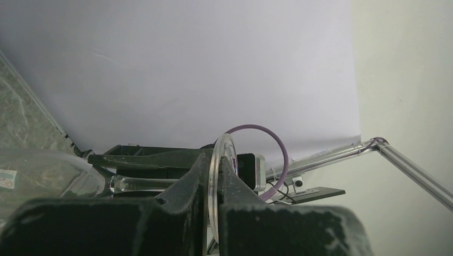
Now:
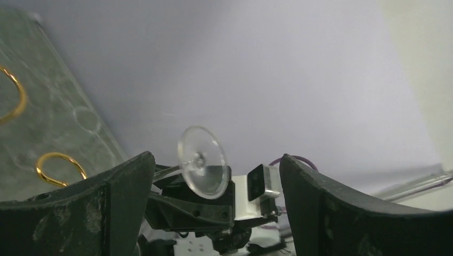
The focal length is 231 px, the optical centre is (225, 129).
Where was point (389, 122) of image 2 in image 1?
[331, 95]
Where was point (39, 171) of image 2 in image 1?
out of view
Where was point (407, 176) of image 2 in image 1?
[334, 144]
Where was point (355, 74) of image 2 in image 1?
[312, 42]
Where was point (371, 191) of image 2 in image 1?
[304, 155]
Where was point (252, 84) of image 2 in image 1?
[207, 34]
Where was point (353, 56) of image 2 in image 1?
[314, 23]
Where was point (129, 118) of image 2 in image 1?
[44, 53]
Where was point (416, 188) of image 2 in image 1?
[339, 154]
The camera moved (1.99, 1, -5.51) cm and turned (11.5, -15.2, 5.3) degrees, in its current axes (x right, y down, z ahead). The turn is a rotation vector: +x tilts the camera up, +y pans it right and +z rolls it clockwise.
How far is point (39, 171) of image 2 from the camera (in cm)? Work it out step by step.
Match in image 1: out of view, so can't triangulate
Estimated depth ~ 47.8 cm
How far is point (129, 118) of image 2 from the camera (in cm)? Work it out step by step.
Match in image 1: (44, 53)
Lens distortion: small
With the camera's turn undone = (44, 53) rotated by (-11.5, 15.2, -5.3) degrees = (129, 120)
Shift in y = 120 - 118 = 2 px, too small to triangulate
Estimated depth ~ 77.3 cm
